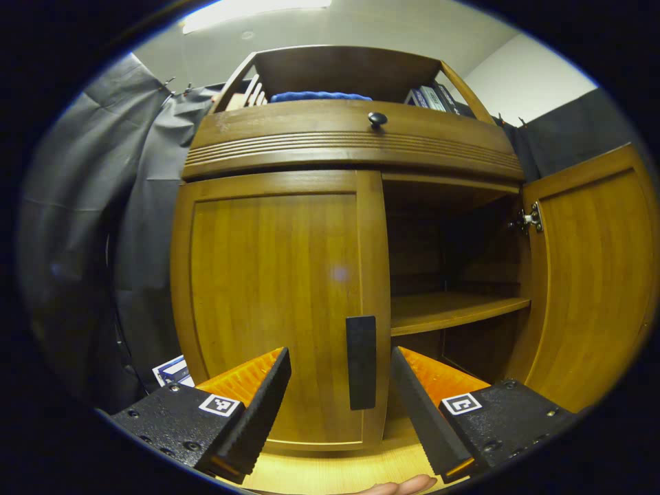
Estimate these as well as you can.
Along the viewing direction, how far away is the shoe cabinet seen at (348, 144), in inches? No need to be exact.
10 in.
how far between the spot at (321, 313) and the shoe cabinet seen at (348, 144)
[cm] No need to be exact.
23 cm.
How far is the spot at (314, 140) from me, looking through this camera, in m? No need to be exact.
0.25 m.
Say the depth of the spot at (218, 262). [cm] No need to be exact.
23 cm.
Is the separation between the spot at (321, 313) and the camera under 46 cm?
Yes.
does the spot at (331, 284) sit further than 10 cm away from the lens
Yes.
